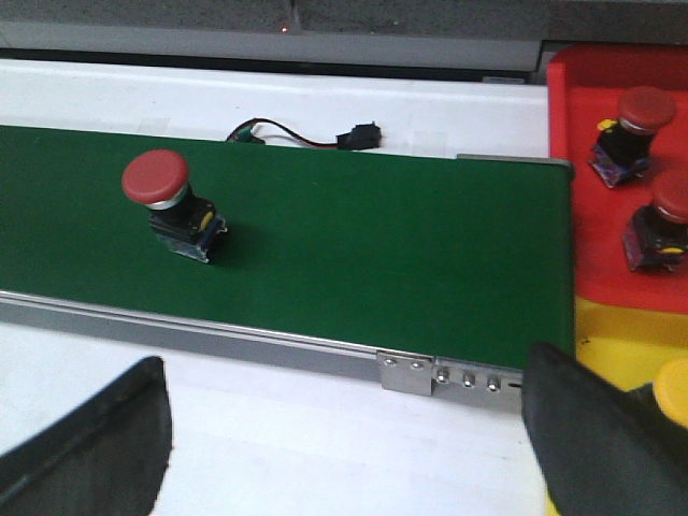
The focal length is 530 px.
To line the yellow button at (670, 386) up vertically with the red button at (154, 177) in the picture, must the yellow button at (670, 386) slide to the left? Yes
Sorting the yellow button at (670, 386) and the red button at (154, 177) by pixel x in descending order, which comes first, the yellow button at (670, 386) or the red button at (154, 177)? The yellow button
